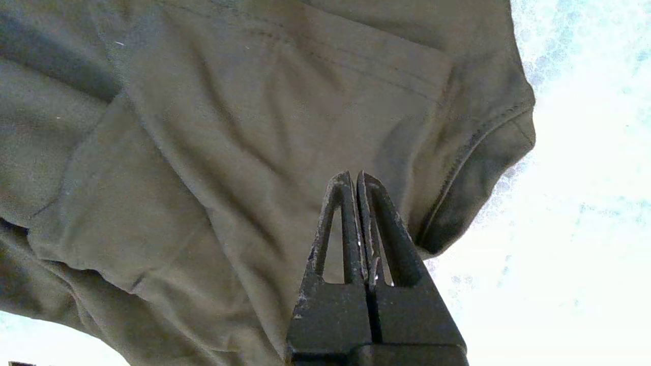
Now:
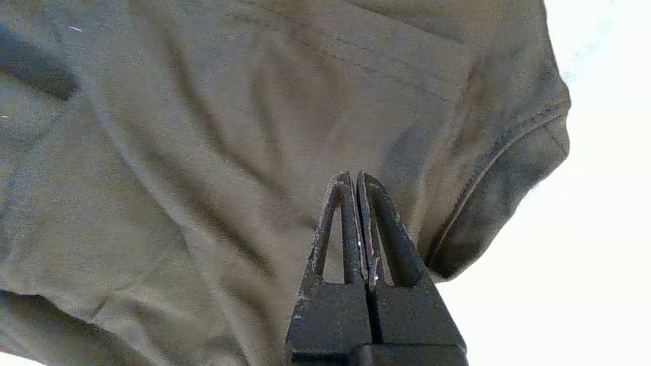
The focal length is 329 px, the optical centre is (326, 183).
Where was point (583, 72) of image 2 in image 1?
[546, 75]
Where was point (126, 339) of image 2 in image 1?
[160, 309]
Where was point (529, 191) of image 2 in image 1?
[501, 175]
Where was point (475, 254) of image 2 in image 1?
[459, 233]
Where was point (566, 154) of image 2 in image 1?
[533, 144]
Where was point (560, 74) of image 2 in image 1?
[526, 76]
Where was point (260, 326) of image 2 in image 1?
[273, 296]
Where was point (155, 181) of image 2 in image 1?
[184, 170]
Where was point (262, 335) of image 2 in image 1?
[274, 304]
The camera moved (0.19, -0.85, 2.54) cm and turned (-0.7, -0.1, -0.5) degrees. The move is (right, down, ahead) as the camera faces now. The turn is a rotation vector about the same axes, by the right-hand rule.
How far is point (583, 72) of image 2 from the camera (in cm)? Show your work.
Same point in image 1: (546, 75)
Lens distortion: small
Corrected for the turn = (546, 75) rotated by (0.7, 0.1, 0.5) degrees = (549, 72)
Parallax in x = 549 − 583 = -34 px
Pixels from centre = 549 − 326 = 223 px
Depth = (focal length × move right − pixels from centre × move ahead) ÷ parallax = (329 × 0.19 − 223 × 2.54) ÷ (-34) = (62.51 − 566.42) ÷ (-34) = -503.91 ÷ (-34) = 14.8 cm
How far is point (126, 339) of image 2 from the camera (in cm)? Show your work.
Same point in image 1: (160, 309)
Lens distortion: small
Corrected for the turn = (160, 309) rotated by (0.7, 0.1, 0.5) degrees = (160, 303)
Parallax in y = 303 − 339 = -36 px
Pixels from centre = 303 − 183 = 120 px
Depth = (focal length × move down − pixels from centre × move ahead) ÷ parallax = (329 × (-0.85) − 120 × 2.54) ÷ (-36) = (-279.65 − 304.8) ÷ (-36) = -584.45 ÷ (-36) = 16.2 cm
